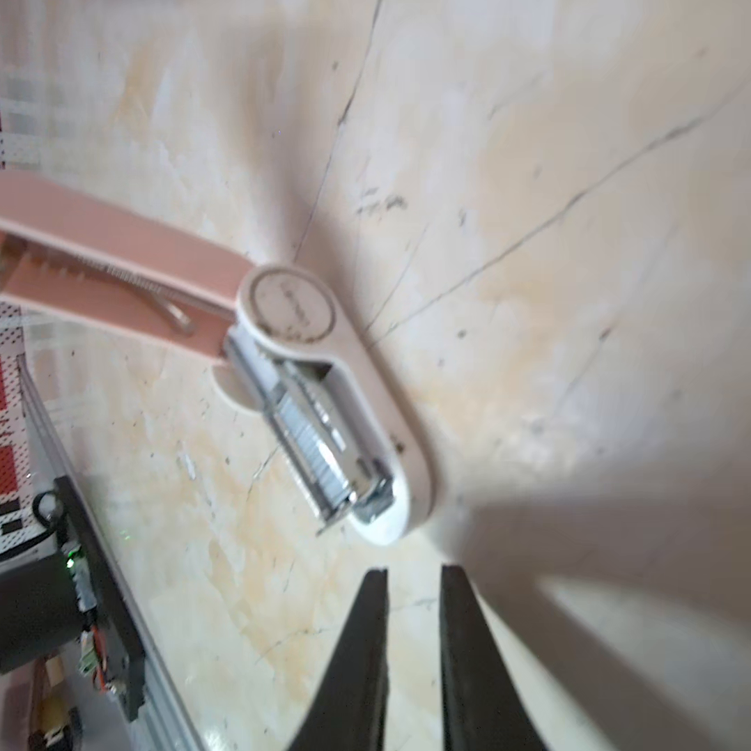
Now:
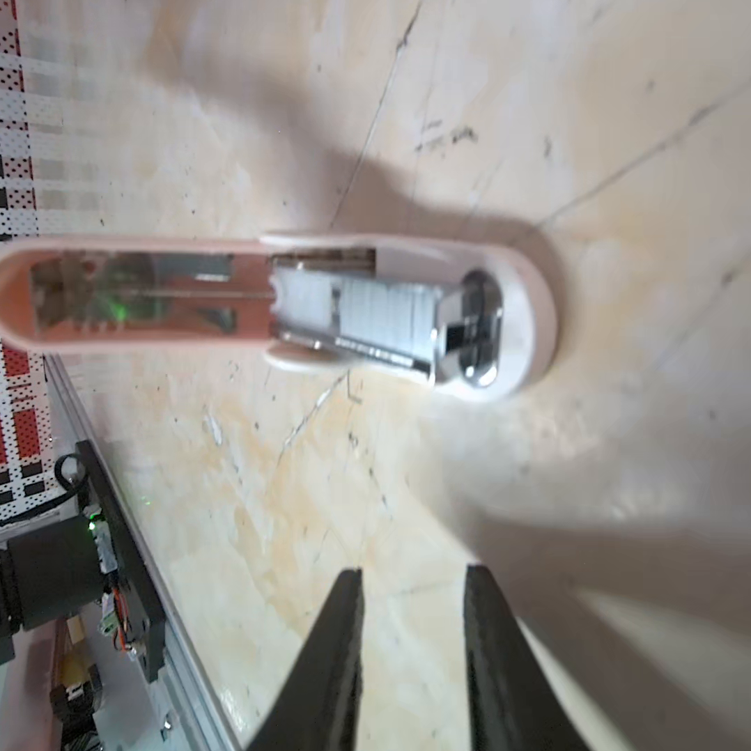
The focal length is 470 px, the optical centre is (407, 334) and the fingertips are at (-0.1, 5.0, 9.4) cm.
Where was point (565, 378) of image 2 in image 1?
[485, 419]
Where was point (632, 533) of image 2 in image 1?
[549, 554]
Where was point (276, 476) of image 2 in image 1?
[246, 509]
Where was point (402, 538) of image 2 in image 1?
[359, 566]
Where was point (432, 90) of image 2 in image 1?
[368, 162]
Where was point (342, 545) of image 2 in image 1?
[307, 574]
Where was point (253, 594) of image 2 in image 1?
[229, 626]
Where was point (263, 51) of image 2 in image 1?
[224, 116]
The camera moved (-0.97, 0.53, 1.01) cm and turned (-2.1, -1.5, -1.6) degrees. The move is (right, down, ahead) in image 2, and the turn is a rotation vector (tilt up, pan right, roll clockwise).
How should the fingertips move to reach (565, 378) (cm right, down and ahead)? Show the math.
Match in image 1: (485, 419)
Lens distortion: small
Without the rotation = (485, 419) rotated by (2.1, 1.5, 1.6) degrees = (495, 404)
Shift in x = 495 - 565 = -70 px
Pixels from centre = 495 - 407 = 88 px
Depth = (focal length · move right - pixels from centre · move ahead) / shift = (470 · (-0.97) - 88 · 1.01) / (-70) = (-455.9 - 88.88) / (-70) = -544.78 / (-70) = 7.8 cm
Right of the camera = (x - centre x) · depth / focal length = (565 - 407) · 7.8 / 470 = 2.6 cm
Down from the camera = (y - centre y) · depth / focal length = (378 - 334) · 7.8 / 470 = 0.7 cm
From the fingertips = (right, down, depth) - fingertips = (2.6, 0.7, 7.8) - (-0.1, 5.0, 9.4) = (2.7, -4.3, -1.6) cm
Between the fingers? no
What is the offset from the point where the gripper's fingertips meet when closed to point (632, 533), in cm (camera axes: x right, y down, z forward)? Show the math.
Match in image 1: (549, 554)
Lens distortion: small
Without the rotation = (549, 554) rotated by (2.1, 1.5, 1.6) degrees = (554, 539)
Shift in x = 554 - 632 = -78 px
Pixels from centre = 554 - 407 = 147 px
Depth = (focal length · move right - pixels from centre · move ahead) / shift = (470 · (-0.97) - 147 · 1.01) / (-78) = (-455.9 - 148.47) / (-78) = -604.37 / (-78) = 7.7 cm
Right of the camera ≈ 3.7 cm
Down from the camera ≈ 3.1 cm
From the fingertips = (right, down, depth) - fingertips = (3.7, 3.1, 7.7) - (-0.1, 5.0, 9.4) = (3.8, -1.9, -1.7) cm
Between the fingers? no
